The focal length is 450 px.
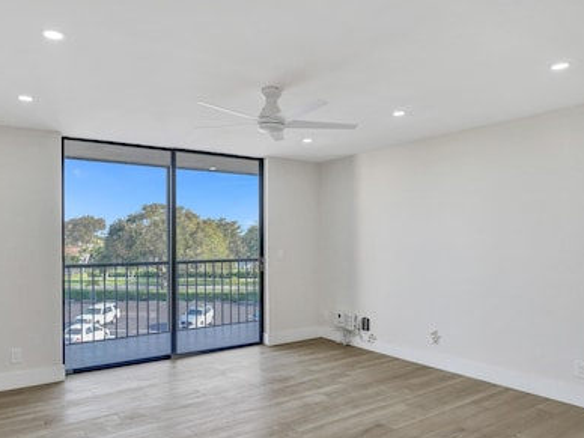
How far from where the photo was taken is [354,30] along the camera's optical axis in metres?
2.34

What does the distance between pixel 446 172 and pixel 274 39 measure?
2914mm

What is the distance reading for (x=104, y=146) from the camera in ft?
15.7

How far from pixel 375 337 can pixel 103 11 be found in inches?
178

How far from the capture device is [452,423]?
330 centimetres

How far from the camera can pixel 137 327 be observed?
5.59 m

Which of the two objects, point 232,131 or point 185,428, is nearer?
point 185,428

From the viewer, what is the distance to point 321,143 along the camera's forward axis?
4.97 metres

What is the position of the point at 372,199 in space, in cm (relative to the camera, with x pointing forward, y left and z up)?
(549, -97, 23)

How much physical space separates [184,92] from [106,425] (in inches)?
98.9

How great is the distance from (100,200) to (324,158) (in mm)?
2854

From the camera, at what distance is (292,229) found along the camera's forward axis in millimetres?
6003

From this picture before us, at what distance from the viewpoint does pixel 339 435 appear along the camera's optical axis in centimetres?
307

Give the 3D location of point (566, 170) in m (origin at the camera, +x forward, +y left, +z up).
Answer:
(3.84, -2.27, 0.39)

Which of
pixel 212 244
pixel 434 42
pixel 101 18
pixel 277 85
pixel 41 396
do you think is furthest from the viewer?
pixel 212 244

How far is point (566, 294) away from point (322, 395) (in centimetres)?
221

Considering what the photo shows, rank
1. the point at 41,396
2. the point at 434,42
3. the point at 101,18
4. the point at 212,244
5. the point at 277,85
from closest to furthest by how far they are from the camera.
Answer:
the point at 101,18 < the point at 434,42 < the point at 277,85 < the point at 41,396 < the point at 212,244

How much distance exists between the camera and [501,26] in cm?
235

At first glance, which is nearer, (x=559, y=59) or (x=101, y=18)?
(x=101, y=18)

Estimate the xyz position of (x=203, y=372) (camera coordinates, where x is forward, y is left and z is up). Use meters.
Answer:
(4.49, 0.91, -1.59)

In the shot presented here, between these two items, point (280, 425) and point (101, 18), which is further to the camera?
point (280, 425)

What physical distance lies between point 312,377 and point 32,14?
3700 mm

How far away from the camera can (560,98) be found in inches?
141
